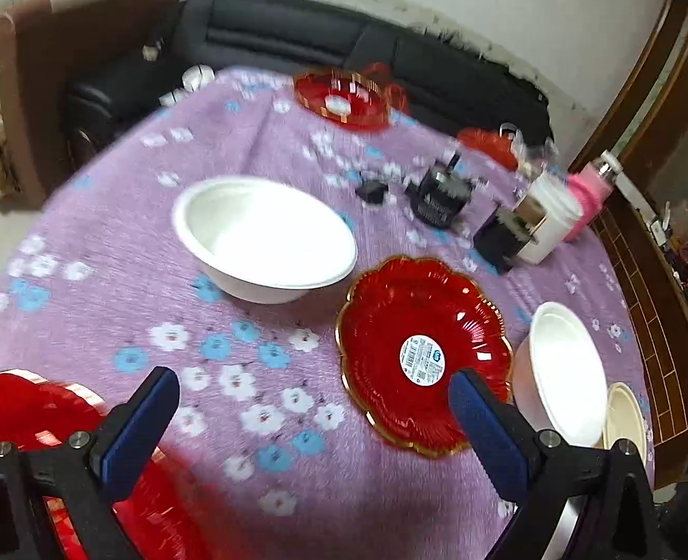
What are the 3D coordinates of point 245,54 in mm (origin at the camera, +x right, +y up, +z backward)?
(-388, 937, -1041)

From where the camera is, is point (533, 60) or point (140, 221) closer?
point (140, 221)

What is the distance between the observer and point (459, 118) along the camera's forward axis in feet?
4.003

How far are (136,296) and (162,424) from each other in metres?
0.151

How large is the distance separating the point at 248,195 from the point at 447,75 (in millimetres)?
1289

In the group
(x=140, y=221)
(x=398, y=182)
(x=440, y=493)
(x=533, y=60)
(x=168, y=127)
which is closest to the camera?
(x=440, y=493)

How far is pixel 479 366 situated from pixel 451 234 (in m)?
0.173

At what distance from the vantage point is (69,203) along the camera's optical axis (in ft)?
0.685

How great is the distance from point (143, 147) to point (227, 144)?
9.9cm

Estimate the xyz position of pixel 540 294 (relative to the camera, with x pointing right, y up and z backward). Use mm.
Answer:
(264, -20, -371)

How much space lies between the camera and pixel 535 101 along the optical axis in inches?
45.22

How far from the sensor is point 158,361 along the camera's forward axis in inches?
7.20

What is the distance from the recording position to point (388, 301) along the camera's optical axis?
0.262 meters

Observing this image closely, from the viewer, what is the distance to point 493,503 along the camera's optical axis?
0.647ft

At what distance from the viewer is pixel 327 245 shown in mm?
247

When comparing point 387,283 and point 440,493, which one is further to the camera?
point 387,283

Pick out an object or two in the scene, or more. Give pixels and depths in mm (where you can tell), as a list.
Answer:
- red gold-rimmed plate [420,357]: 254 mm
- brown chair [55,54]
- black sofa [316,38]: 1031 mm
- pink bottle [587,195]
- white tub [545,221]: 352 mm
- purple flowered tablecloth [232,352]: 209 mm

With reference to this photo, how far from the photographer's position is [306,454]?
0.185m
